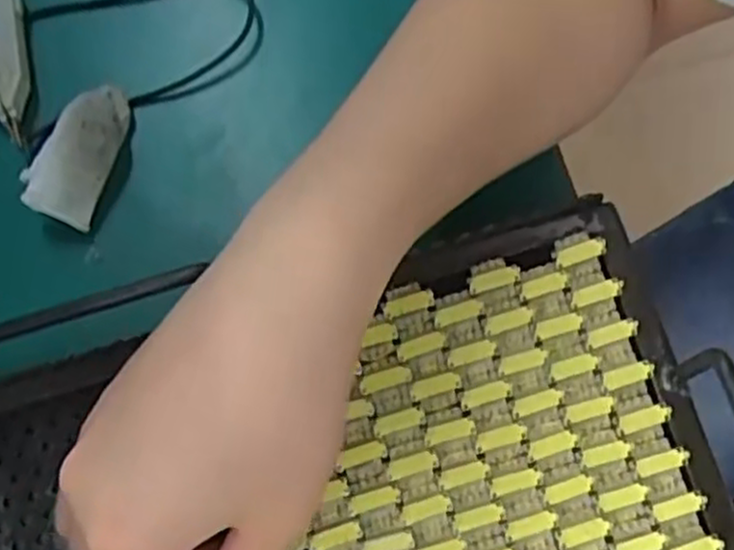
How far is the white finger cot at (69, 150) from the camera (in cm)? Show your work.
Edges: (110, 85), (54, 221)
Physical size ≈ 6.1 cm
Apparent size = sqrt((110 - 54)^2 + (221 - 85)^2) = 147 px
Focal length ≈ 770 px
Depth = focal length * physical size / apparent size = 770 * 6.1 / 147 = 32.0 cm
